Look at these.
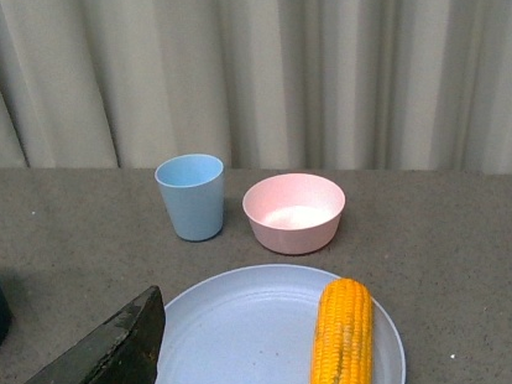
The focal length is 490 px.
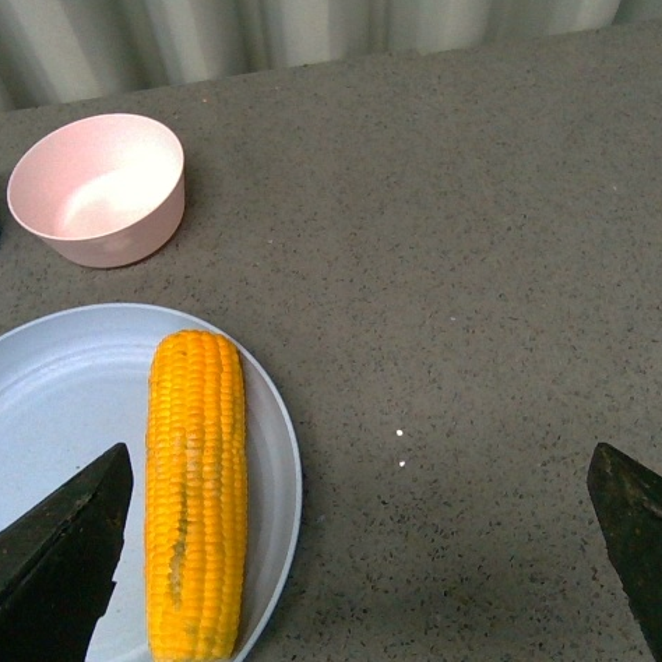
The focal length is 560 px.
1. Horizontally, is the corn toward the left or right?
left
